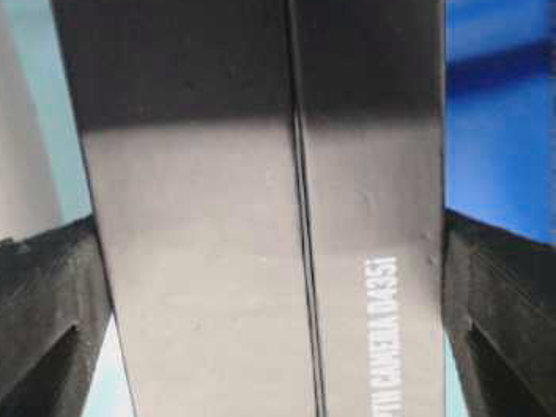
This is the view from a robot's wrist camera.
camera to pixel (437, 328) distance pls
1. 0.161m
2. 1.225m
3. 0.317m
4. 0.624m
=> 1
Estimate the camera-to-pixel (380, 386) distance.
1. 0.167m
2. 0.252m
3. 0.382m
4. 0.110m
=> 1
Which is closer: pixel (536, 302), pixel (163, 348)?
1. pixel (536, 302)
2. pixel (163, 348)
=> 1
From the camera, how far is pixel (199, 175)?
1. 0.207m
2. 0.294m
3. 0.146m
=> 3
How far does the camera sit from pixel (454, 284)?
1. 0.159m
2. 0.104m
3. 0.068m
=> 1
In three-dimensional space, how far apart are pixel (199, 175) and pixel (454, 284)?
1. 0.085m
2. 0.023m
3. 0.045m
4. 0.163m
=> 3
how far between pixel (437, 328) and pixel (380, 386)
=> 0.014m
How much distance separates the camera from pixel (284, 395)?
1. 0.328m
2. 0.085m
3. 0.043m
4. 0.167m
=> 4
